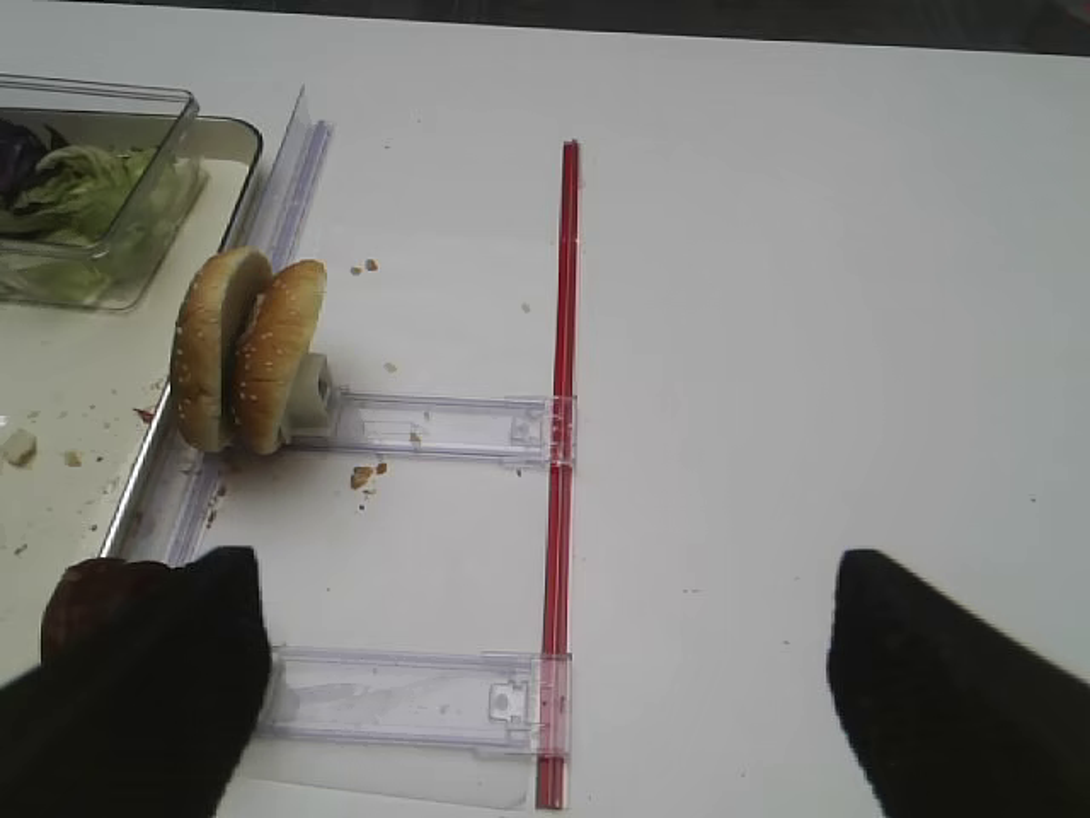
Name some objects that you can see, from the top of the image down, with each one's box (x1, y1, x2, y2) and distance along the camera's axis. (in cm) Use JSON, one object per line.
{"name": "clear plastic container", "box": [0, 75, 204, 310], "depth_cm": 47.3}
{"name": "metal tray", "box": [0, 118, 262, 678], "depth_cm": 41.5}
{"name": "red strip", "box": [536, 141, 581, 809], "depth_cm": 31.4}
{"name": "green lettuce", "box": [0, 145, 204, 305], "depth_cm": 46.5}
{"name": "sesame burger bun", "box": [170, 247, 272, 452], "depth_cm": 32.5}
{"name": "sesame burger bun", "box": [232, 261, 327, 455], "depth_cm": 33.7}
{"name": "clear plastic rail", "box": [291, 390, 574, 467], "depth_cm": 41.0}
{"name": "clear plastic rail", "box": [259, 648, 571, 757], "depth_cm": 33.1}

